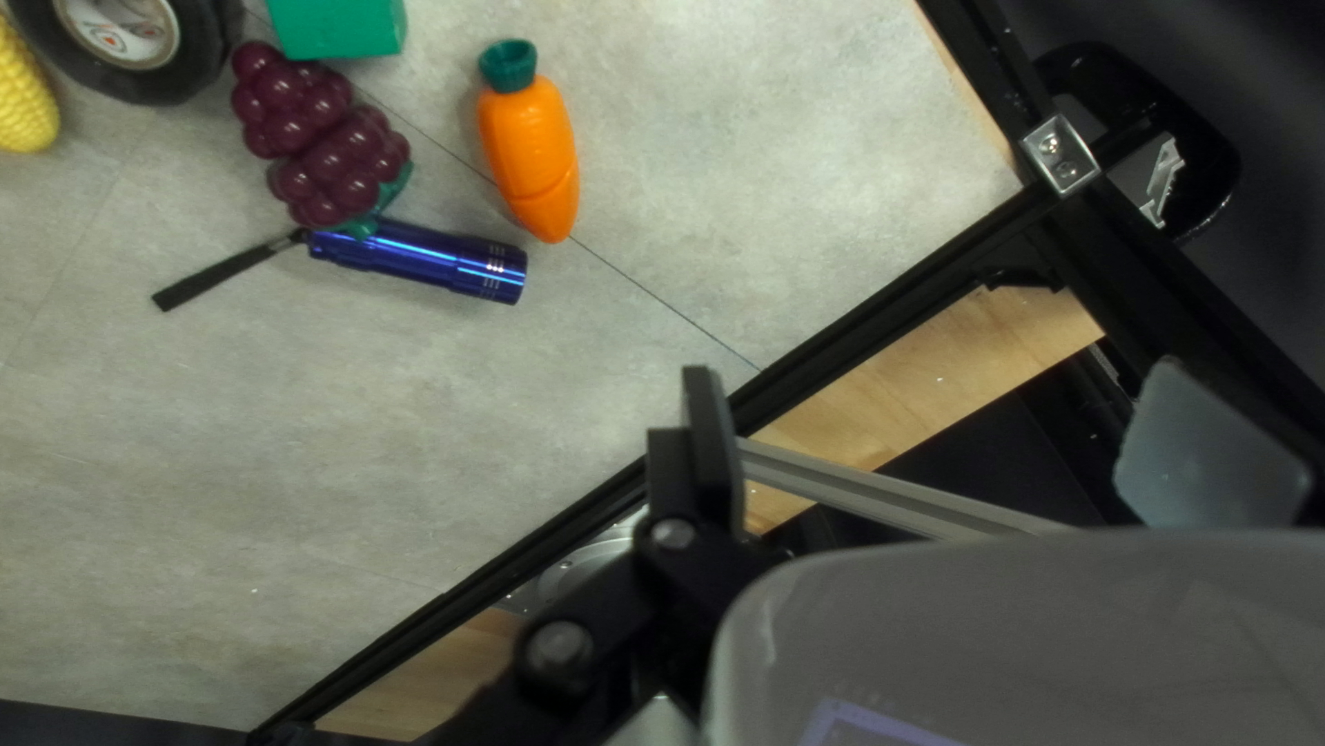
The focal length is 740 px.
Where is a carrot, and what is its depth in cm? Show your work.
Location: (526, 133)
Opposite edges: (502, 41), (555, 242)
Size in the image = √((555 - 502)² + (242 - 41)²) = 208 px
True size ≈ 7.9 cm
Distance from the camera = focal length × true size / size in the image = 740 × 7.9 / 208 = 28.1 cm
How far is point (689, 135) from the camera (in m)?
0.309
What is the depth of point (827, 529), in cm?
56.6
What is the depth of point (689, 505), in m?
0.112
